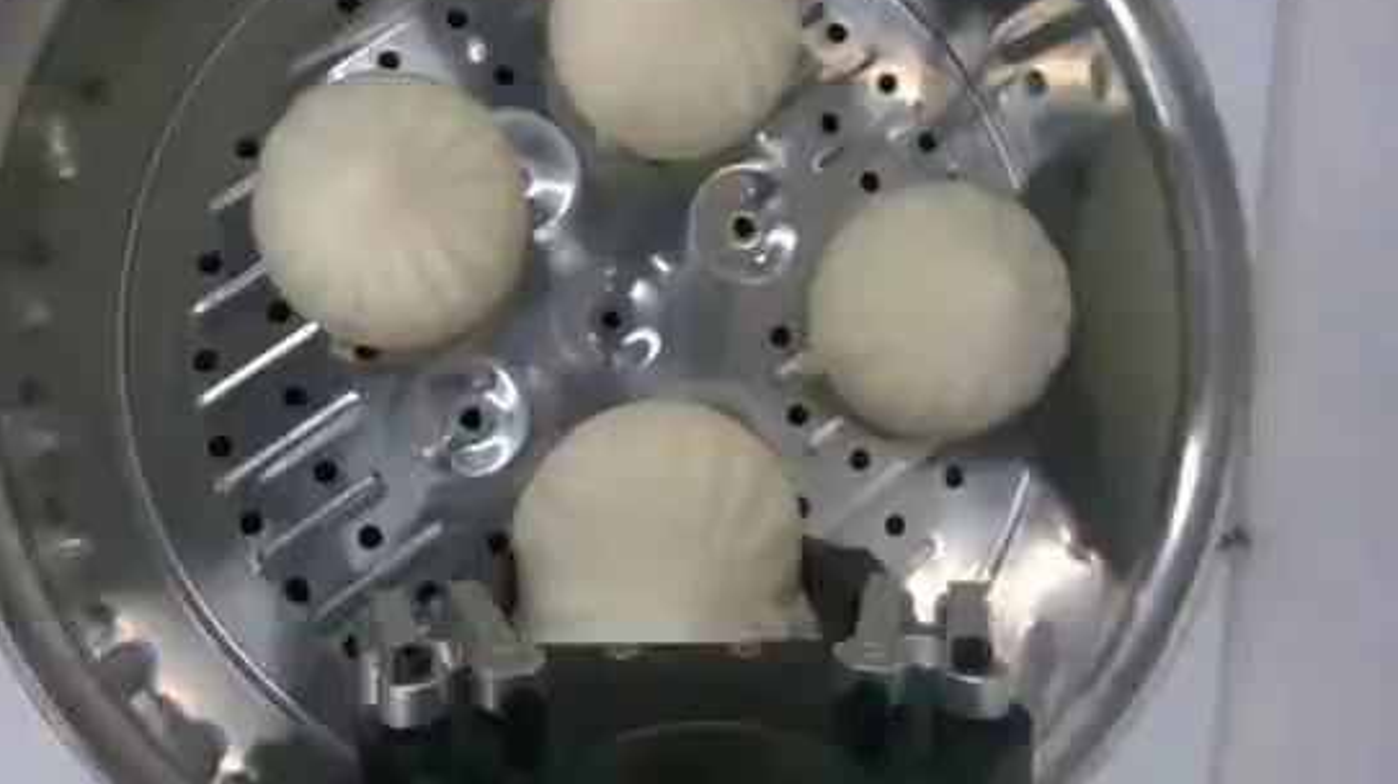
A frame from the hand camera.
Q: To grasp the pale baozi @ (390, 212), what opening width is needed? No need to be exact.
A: approximately 70 mm
